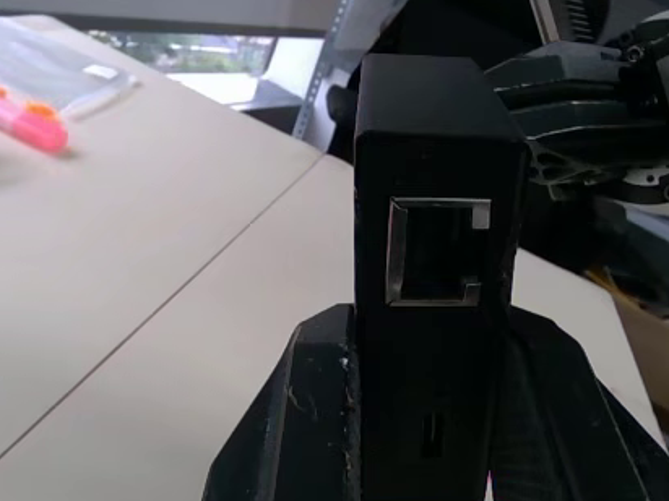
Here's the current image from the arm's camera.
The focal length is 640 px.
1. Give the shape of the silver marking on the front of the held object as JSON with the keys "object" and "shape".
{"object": "silver marking", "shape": "square outline with a gap on its right side"}
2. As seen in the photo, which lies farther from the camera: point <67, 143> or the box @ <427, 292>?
Point <67, 143>.
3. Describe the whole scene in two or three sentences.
A dark gripper holds an upright black block-shaped object over a pale tabletop with a dark seam running across it. A pink and orange item and some clear plastic lie at the left, and black robotic equipment is visible at the upper right. A window in the background lets in daylight.
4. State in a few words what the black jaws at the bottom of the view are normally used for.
Grasping and holding objects.
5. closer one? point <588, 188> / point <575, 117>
Point <575, 117>.
